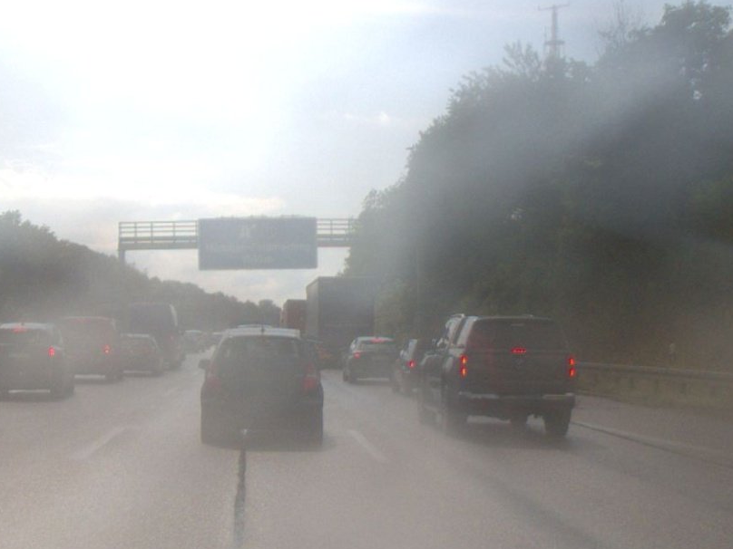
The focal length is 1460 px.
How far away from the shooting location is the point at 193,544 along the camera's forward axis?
10534 millimetres

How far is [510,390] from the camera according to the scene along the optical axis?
21611 millimetres

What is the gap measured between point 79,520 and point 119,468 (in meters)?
4.24

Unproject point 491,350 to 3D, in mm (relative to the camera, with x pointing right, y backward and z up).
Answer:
(1821, -21562, -1059)

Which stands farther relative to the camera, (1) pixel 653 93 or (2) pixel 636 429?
(1) pixel 653 93

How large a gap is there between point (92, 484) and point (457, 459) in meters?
5.20

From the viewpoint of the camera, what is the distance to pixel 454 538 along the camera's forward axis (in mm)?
11077

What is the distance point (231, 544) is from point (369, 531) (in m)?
1.18

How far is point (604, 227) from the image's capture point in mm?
55630

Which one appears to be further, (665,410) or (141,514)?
(665,410)

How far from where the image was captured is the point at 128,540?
1065cm

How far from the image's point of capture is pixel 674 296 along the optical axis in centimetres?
5291

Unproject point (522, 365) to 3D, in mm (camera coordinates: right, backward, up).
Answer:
(2263, -21454, -1270)

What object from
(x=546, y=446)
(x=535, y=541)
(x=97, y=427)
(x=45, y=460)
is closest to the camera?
(x=535, y=541)

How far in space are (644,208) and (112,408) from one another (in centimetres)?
3159

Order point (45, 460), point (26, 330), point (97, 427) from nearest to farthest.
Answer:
1. point (45, 460)
2. point (97, 427)
3. point (26, 330)

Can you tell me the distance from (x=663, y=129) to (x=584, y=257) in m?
7.95

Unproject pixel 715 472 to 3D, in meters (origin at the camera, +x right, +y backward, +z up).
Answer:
(3.86, -16.37, -2.10)

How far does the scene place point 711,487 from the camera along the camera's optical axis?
15.2m

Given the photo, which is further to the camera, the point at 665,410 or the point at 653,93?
the point at 653,93

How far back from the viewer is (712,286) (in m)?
50.6

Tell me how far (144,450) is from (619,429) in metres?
9.06

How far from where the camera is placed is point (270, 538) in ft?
36.1
